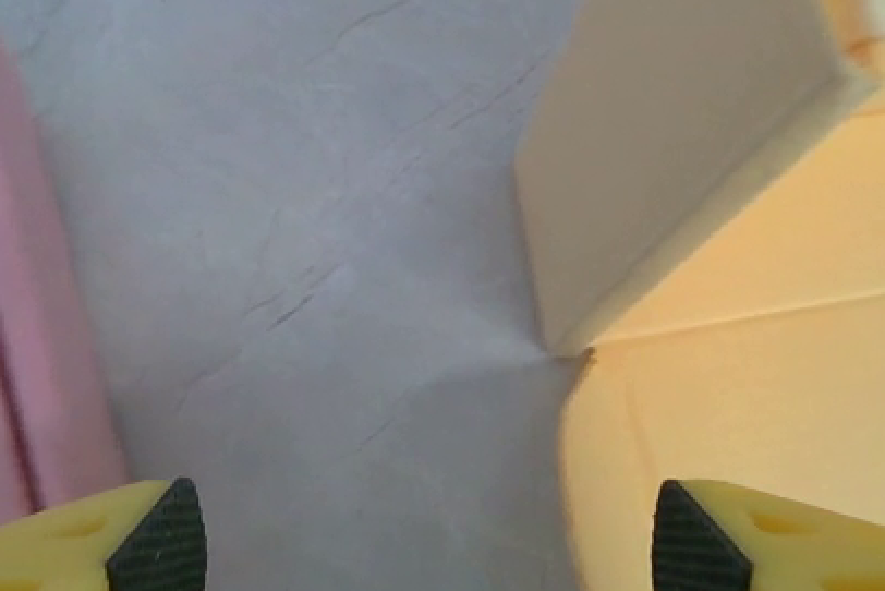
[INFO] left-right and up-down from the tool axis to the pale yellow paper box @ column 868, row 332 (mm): right by 85 / down by 21
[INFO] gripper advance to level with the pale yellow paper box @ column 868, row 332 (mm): 67
